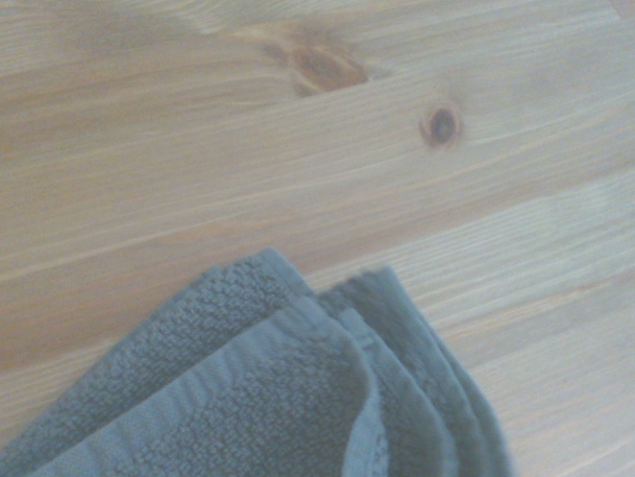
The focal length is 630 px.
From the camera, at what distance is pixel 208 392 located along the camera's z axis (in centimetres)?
22.9

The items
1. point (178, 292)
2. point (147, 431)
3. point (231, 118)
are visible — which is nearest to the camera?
point (147, 431)

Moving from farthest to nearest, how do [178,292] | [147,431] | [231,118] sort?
[231,118] → [178,292] → [147,431]

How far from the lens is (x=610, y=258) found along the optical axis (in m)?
0.292

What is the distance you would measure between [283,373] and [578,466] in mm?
123

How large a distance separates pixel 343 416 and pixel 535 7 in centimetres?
24.4

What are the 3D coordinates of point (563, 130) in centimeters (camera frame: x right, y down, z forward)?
(12.1, -5.3, 31.6)

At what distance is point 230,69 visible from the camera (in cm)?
29.7

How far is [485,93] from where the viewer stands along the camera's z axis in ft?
1.038

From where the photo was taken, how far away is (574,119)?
31.9cm

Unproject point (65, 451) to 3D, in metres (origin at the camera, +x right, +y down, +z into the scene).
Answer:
(-0.087, 0.073, 0.217)

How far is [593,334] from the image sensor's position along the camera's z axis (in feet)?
0.902

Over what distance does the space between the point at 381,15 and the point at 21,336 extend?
22.5 centimetres

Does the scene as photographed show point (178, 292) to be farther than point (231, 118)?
No

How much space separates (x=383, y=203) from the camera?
11.14 inches

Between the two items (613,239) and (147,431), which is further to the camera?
(613,239)

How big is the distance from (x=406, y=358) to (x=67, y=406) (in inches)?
5.05

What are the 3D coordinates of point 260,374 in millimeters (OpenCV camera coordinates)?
(-21, 51, 235)

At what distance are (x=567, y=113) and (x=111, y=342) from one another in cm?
24.2

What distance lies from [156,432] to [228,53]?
0.175 m

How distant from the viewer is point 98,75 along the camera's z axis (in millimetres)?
284

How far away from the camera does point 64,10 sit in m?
0.294

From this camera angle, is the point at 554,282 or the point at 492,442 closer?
the point at 492,442
